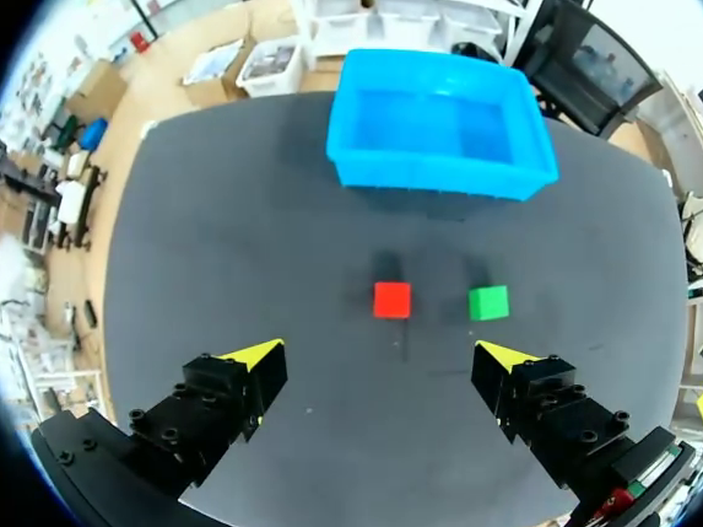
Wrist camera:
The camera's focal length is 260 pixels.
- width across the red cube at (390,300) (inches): 1.3
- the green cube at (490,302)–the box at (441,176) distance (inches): 5.1
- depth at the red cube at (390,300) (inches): 8.9
